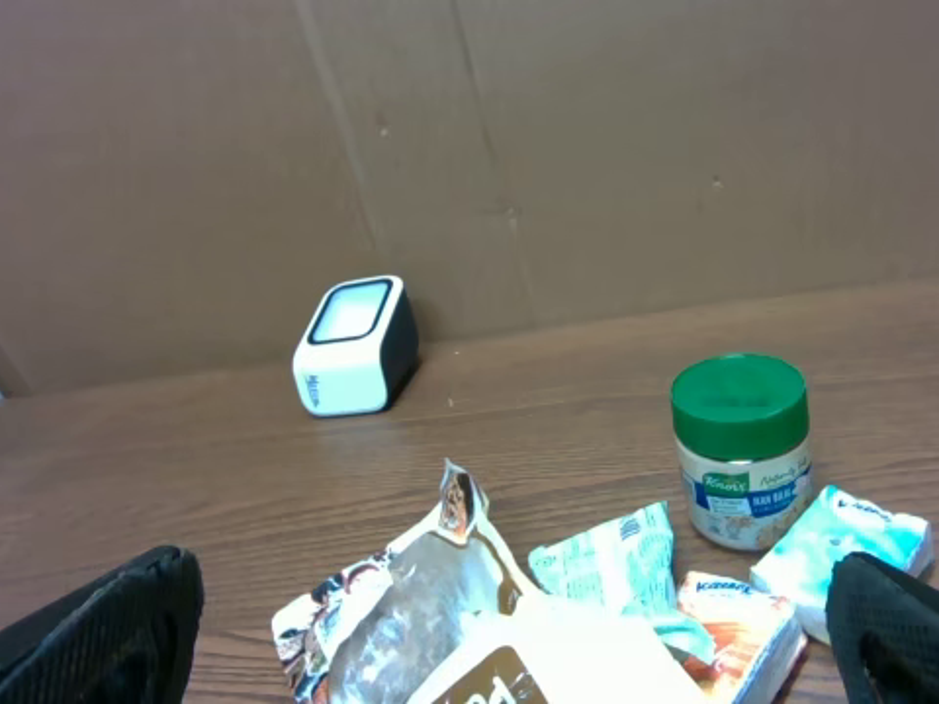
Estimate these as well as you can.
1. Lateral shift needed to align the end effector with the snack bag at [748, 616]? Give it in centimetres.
9.3 centimetres right.
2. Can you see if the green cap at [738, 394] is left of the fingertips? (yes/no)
No.
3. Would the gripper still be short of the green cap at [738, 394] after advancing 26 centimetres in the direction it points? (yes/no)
No.
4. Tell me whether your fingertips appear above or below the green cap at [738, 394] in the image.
Below.
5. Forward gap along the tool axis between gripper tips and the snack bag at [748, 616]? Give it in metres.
0.124 metres.
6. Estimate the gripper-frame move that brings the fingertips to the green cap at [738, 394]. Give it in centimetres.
10.4 centimetres right, 8.0 centimetres down and 20.6 centimetres forward.
